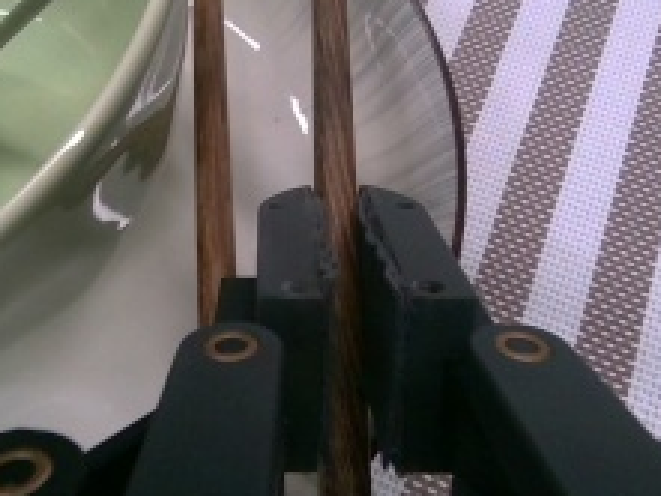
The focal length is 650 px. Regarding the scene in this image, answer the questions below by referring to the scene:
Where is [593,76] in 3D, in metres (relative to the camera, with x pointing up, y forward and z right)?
(0.042, 0.161, 0.064)

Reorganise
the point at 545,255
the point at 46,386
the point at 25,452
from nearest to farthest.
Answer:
the point at 25,452
the point at 46,386
the point at 545,255

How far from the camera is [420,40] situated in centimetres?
12.5

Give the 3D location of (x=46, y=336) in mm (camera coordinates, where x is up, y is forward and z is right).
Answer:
(-18, 126, -57)

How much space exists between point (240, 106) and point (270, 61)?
13mm

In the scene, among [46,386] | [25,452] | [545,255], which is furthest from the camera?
[545,255]

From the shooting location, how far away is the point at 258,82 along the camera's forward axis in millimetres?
148

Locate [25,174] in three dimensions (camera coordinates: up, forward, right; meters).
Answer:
(0.015, 0.129, -0.063)

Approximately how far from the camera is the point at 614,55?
0.164 metres

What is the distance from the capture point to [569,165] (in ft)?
0.498

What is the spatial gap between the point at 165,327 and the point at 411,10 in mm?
79

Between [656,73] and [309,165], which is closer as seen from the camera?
[309,165]

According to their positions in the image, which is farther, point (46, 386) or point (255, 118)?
point (255, 118)

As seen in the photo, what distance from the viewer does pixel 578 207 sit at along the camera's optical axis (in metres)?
0.148

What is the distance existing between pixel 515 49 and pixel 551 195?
41 millimetres

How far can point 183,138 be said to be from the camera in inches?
5.63

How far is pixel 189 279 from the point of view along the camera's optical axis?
13.1cm

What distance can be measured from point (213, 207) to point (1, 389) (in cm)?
6.7

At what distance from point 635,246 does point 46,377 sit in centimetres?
12.5

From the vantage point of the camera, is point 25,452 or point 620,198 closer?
point 25,452

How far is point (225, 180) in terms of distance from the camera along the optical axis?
3.53 inches

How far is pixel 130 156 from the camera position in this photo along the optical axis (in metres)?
0.086

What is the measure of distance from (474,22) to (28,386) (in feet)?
0.443
